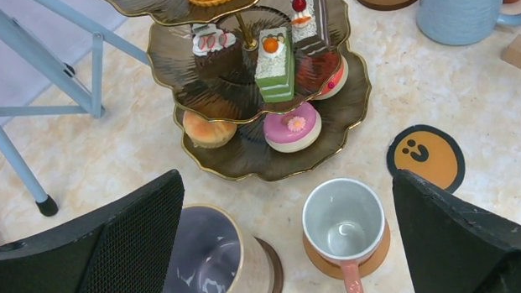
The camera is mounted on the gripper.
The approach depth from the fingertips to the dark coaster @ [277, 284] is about 0.037 metres.
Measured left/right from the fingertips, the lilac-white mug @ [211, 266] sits 0.081 metres left.
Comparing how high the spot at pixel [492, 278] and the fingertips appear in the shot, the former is lower.
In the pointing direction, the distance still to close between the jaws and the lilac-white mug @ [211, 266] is 0.057 metres.
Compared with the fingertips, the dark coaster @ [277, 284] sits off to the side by 0.011 metres left.
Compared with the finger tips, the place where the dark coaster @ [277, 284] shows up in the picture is lower.
